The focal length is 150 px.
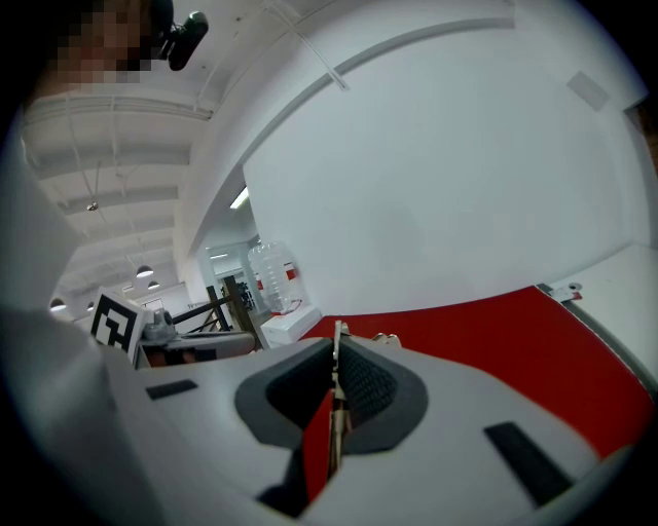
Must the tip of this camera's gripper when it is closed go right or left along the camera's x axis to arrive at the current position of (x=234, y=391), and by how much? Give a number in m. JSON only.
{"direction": "left", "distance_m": 0.026}

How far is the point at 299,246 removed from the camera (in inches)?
38.92

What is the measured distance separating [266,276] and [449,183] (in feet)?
3.376

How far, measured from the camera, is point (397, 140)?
568mm

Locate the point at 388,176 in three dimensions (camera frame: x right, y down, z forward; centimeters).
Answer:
(25.6, -39.1, 63.2)

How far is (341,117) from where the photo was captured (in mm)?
658

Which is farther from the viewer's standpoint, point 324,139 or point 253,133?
point 253,133

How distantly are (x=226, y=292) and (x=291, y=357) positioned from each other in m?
2.442

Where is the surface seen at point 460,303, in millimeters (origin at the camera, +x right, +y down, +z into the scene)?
(583, 190, 577)

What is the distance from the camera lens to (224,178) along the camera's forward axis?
4.193ft

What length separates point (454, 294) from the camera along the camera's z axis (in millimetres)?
585

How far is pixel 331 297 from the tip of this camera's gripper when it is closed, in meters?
0.855

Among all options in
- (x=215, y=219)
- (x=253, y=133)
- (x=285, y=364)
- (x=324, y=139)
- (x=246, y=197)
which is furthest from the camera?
(x=246, y=197)

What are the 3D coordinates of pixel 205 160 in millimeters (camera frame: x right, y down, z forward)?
(-1734, -1387, 1543)

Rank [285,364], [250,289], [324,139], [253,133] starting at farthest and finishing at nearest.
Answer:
[250,289], [253,133], [324,139], [285,364]

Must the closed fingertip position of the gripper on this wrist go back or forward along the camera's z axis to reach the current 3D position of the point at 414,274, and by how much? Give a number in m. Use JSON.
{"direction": "forward", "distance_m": 0.562}

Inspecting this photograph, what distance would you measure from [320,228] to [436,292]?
0.687 metres

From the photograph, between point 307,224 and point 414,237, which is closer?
point 414,237

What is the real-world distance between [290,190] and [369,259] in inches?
26.12

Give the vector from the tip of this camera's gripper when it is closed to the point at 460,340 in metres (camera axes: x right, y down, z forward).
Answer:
(0.433, 0.209, 0.290)

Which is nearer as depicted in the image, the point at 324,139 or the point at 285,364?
the point at 285,364

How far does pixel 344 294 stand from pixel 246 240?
472.9 cm

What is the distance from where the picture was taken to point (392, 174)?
0.621 meters

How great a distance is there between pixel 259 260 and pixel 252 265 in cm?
6.7

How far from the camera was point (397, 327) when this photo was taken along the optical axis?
2.048 feet

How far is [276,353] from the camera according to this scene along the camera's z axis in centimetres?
7.8

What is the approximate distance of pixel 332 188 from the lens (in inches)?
30.90
